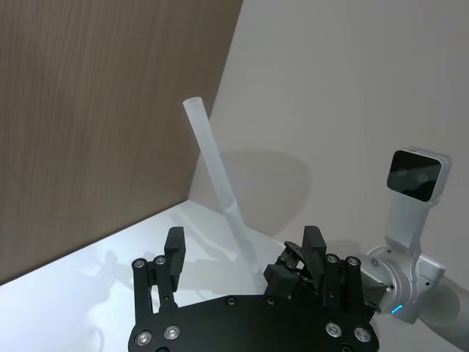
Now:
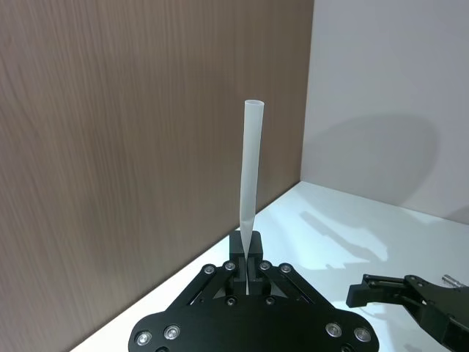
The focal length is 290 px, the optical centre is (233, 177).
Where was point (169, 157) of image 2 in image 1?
[44, 132]
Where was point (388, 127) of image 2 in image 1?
[274, 163]
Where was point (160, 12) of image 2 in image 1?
out of view
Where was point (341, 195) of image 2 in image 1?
[223, 219]
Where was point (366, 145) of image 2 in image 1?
[253, 175]
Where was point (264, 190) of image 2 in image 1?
[149, 200]
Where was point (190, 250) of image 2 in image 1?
[45, 252]
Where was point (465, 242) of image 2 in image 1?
hidden
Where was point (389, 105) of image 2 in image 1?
[278, 143]
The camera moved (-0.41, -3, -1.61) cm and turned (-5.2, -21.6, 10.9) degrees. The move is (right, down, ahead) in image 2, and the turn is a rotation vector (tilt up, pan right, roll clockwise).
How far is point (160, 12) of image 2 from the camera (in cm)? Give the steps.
Same point in image 1: out of view, so can't triangulate
Estimated depth: about 37.6 cm
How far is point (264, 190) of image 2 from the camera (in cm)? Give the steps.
Same point in image 1: (149, 200)
Lens distortion: small
Corrected for the turn = (149, 200) rotated by (5.2, 21.6, -10.9) degrees = (263, 178)
Disparity in y = 178 - 190 = -12 px
Pixels from centre = 178 - 177 = 1 px
Depth = (focal length * move down - pixels from centre * move ahead) / disparity = (290 * (-3) - 1 * (-1.61)) / (-12) = (-870 - (-1.61)) / (-12) = -868.39 / (-12) = 72.4 cm
